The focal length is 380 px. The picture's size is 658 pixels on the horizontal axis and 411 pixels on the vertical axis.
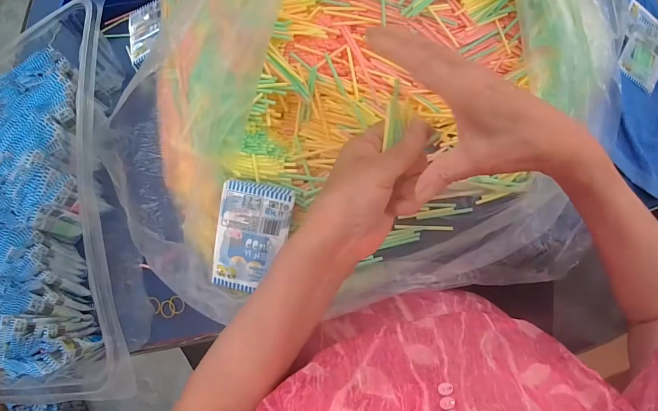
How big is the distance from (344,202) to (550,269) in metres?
0.270

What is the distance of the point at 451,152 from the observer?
25.2cm

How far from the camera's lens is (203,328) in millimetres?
394

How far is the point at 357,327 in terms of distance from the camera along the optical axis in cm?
32.8

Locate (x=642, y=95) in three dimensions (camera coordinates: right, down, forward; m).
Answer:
(0.475, -0.184, 0.406)

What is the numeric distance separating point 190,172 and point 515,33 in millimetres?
401

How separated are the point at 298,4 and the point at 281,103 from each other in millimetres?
112

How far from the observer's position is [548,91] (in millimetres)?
337

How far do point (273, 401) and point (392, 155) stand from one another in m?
0.211

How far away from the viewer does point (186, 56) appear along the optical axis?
35.0 cm

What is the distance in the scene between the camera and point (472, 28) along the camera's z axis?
1.247 feet

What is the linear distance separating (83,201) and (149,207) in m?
0.072

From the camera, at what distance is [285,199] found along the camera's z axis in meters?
0.362

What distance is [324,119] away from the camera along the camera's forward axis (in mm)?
390

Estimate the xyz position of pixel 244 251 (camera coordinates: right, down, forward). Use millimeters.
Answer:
(-83, 45, 361)

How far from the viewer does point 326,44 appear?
1.262 feet

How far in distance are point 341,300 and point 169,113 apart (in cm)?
26.6

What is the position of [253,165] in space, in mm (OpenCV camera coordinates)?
(-78, -42, 378)
